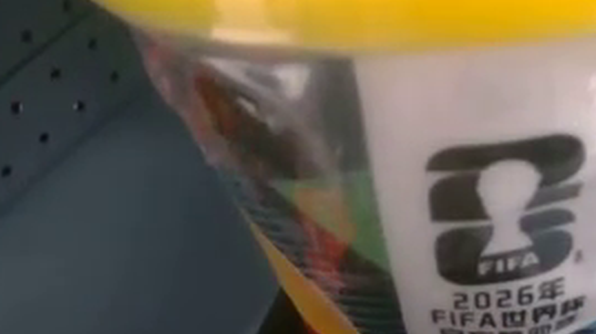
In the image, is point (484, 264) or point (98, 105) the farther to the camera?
point (98, 105)

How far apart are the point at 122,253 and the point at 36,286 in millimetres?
41

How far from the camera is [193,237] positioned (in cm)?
35.1

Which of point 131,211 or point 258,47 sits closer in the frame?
point 258,47

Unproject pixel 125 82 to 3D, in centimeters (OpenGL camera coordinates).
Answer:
(-8.8, 4.3, -41.0)

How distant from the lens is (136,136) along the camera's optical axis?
1.318 feet

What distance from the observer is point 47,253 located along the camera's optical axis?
0.365 metres

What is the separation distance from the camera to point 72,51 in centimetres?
38.2

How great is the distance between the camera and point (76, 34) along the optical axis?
38.0 cm

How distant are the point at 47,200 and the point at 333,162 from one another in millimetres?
363

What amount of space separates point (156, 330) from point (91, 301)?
0.119 feet

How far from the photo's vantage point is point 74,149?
15.82 inches

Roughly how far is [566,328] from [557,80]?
0.023 metres

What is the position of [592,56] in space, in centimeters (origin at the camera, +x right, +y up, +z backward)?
(1.6, 0.6, -3.7)

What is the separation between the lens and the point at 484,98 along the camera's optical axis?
3.9 centimetres

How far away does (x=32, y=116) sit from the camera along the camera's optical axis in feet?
1.242

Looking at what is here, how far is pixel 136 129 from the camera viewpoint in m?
0.405

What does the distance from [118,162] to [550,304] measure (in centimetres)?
35.9

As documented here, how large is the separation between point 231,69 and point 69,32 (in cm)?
35.3

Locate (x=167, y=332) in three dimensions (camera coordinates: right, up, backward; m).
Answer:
(-0.055, -0.072, -0.323)

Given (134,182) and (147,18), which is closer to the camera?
(147,18)
